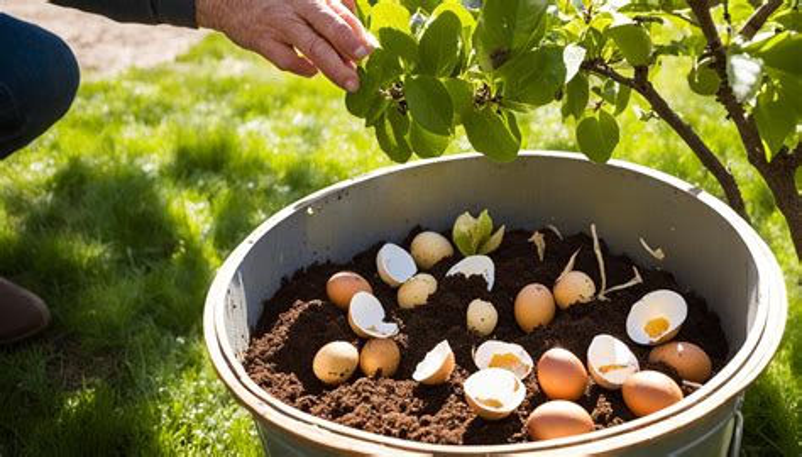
**Question:** Which one is less deep in the scene, the white eggshell half at (655, 310) or the surface at (801, 317)? Tell me briefly.
**Answer:** Should be the white eggshell half at (655, 310).

**Question:** Distance of the surface at (374, 320) relative to the tree branch at (677, 127)? Roughly is fine. Tell me briefly.
**Answer:** approx 0.3 m

**Question:** How far is the tree branch at (677, 127) from me, looking through this camera? Roughly is fine. Tell me briefly.
**Answer:** Close to 1.2 m.

**Question:** Checking: how far is the surface at (638, 341) from my camera right now? Roughly is fine. Tell me briefly.
**Answer:** It's 1.2 m away.

**Question:** distance from camera to the surface at (374, 320)? Roughly is fine. Tell me briefly.
**Answer:** 1.2 m from the camera.

